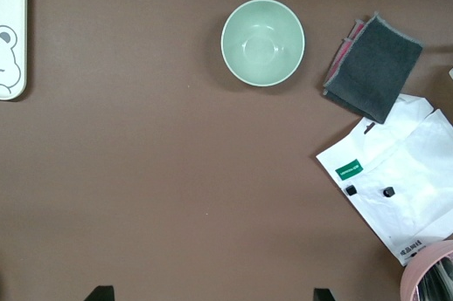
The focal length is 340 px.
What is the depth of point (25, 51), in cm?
51.7
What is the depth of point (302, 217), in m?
0.588
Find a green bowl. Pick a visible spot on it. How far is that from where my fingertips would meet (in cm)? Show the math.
Where the fingertips would meet: at (216, 297), depth ≈ 16.4 cm
Green bowl: at (262, 42), depth ≈ 52.2 cm
Forward = object depth - fingertip depth = 52.2 - 16.4 = 35.8 cm
Right of the fingertips ≈ 4.7 cm
Down from the fingertips ≈ -26.4 cm
Straight-line distance = √(forward² + right² + down²) = √(35.8² + 4.7² + (-26.4)²) = 44.7 cm
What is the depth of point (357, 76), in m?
0.532
